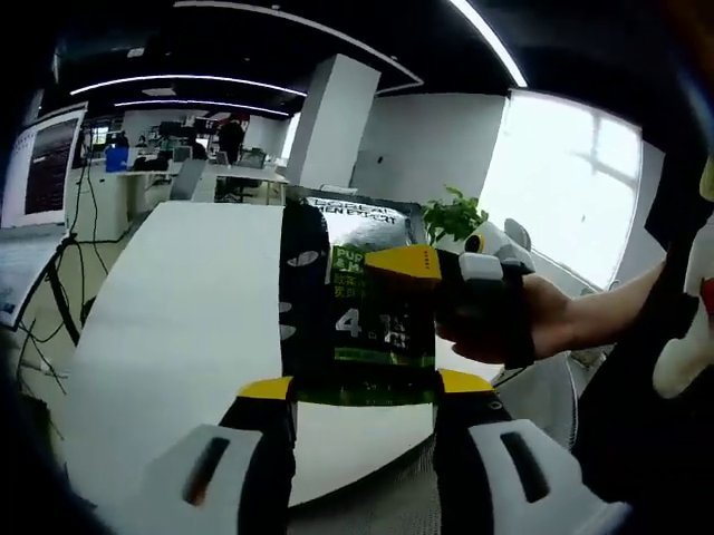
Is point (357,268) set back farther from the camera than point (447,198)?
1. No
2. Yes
1
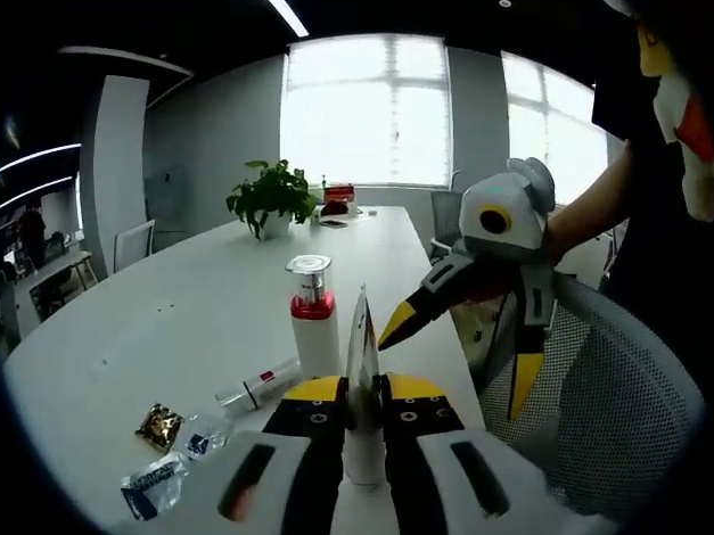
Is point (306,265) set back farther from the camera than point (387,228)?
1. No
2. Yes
1
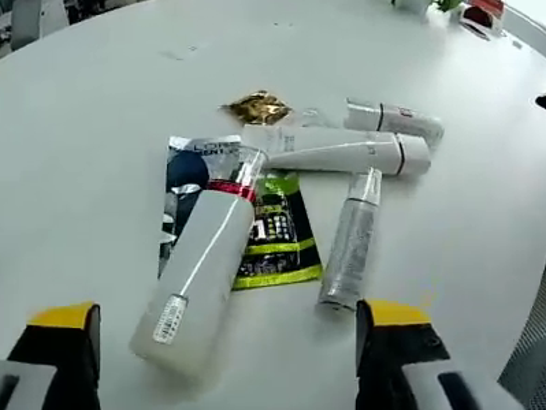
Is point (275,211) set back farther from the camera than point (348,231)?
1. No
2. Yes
2
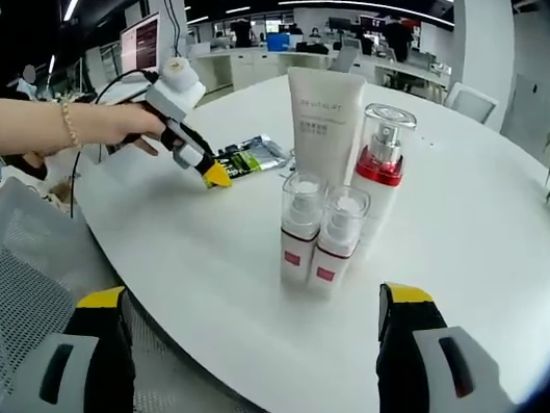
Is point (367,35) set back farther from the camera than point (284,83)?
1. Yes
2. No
1
